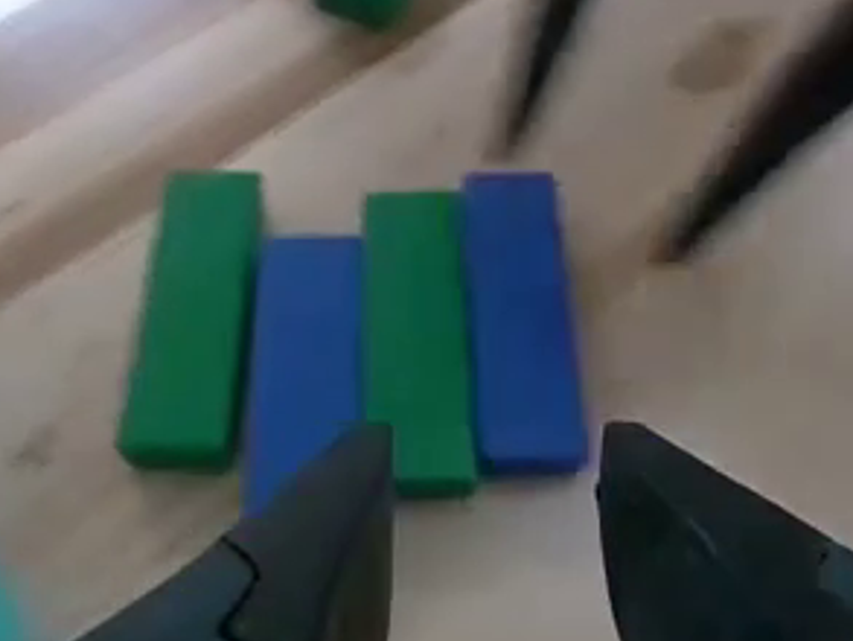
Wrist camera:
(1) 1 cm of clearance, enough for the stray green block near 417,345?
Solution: Nope
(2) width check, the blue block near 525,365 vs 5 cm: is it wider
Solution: Nope
